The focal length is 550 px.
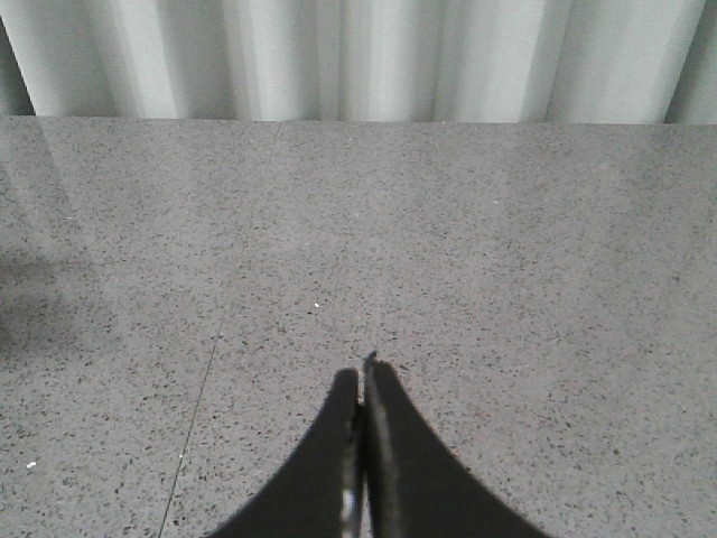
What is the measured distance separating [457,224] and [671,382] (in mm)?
199

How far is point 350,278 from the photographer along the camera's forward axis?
417 millimetres

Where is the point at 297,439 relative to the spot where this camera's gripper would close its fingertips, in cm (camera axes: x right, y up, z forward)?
(-3.5, -7.1, 19.3)

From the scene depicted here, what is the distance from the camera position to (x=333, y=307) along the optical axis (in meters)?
0.392

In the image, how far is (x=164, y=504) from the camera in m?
0.280

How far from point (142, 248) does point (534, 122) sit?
0.471m

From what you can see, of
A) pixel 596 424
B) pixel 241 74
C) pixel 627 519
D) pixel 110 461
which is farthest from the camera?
pixel 241 74

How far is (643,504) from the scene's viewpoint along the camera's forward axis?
0.929 ft

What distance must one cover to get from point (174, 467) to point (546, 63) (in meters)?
0.556

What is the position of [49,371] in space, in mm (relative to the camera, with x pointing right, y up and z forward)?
(-189, -72, 345)

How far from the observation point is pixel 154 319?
38.1 cm

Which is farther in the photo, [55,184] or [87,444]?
[55,184]

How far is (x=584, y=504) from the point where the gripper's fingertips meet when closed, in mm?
222

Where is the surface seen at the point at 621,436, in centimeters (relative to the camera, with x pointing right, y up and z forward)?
(15.0, -10.2, 31.4)

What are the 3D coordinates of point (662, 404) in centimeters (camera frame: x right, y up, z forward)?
(18.3, -8.8, 33.2)

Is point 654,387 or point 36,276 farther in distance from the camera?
point 36,276

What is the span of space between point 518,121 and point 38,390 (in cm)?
54.6

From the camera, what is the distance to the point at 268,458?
0.300m

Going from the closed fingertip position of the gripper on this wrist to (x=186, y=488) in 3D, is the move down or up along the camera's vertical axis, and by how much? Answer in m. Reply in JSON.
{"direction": "down", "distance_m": 0.088}

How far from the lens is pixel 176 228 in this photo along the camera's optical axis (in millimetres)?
464

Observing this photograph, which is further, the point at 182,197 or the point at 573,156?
the point at 573,156

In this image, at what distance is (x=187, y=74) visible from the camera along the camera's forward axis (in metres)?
0.600

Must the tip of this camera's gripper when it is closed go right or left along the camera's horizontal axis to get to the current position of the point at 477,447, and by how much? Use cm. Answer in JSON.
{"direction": "right", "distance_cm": 6.5}

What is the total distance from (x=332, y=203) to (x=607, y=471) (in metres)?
0.301

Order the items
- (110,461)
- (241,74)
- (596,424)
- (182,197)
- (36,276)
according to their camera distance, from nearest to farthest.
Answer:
(110,461) → (596,424) → (36,276) → (182,197) → (241,74)

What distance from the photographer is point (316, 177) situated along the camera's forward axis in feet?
1.749

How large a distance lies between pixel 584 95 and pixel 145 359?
56.0cm
